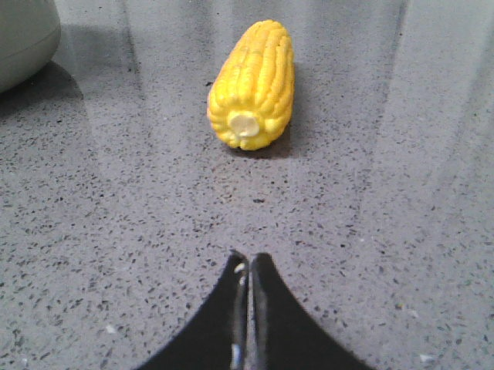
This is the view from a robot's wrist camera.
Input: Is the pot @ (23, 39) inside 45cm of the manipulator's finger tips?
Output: yes
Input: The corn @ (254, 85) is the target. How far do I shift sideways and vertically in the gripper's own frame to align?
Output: right 0.3cm and up 4.4cm
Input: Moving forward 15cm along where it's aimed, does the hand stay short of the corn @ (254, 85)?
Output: no
